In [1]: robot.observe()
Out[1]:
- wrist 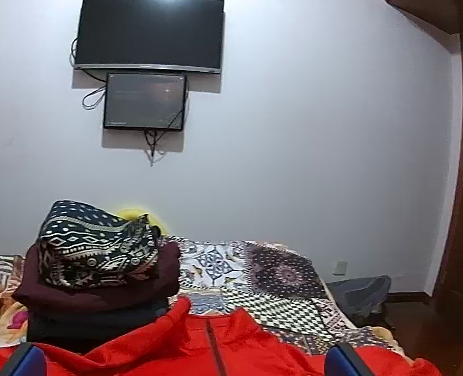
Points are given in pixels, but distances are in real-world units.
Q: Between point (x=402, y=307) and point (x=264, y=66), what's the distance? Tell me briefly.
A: 180 cm
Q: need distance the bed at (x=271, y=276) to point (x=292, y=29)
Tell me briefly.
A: Close to 140 cm.
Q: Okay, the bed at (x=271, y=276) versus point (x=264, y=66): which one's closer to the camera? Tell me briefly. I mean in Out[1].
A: The bed at (x=271, y=276), I think.
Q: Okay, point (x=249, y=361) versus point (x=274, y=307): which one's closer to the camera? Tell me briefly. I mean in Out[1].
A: Going with point (x=249, y=361).
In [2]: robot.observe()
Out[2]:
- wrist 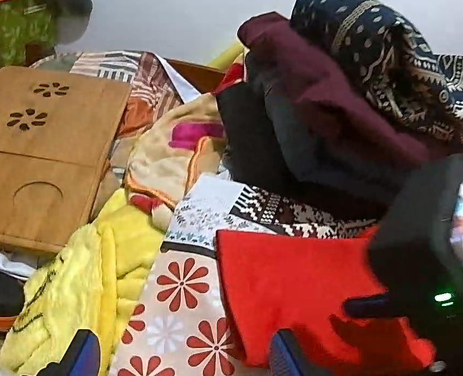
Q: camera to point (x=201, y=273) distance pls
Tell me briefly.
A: 23 cm, roughly.
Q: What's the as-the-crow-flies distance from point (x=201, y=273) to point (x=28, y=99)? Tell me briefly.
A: They're about 53 cm apart.
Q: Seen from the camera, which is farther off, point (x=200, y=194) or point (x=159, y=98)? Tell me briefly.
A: Point (x=159, y=98), I'd say.
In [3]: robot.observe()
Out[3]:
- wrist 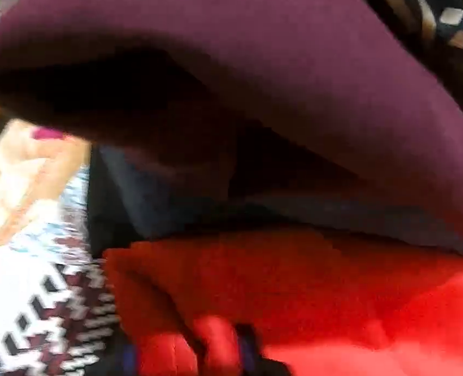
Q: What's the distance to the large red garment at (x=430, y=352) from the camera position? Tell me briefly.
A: I'd say 10 cm.
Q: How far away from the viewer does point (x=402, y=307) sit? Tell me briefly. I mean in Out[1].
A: About 203 cm.
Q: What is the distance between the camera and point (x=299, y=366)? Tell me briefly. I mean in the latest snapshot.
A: Its depth is about 9 cm.
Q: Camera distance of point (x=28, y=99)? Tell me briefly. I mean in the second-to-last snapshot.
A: 54 cm from the camera.
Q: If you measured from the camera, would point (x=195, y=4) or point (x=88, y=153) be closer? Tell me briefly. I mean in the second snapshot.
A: That's point (x=88, y=153).
